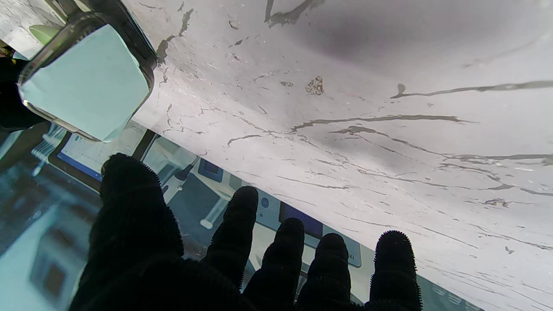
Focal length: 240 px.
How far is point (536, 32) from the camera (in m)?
0.058
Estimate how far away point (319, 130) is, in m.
0.158
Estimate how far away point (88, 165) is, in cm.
78.4
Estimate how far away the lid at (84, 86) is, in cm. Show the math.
True size ≈ 6.5 cm
Endpoints: (51, 121), (126, 44)
Apparent size = sqrt((126 - 51)^2 + (121 - 44)^2) = 107 px
Depth = focal length * true size / apparent size = 240 * 6.5 / 107 = 14.6 cm
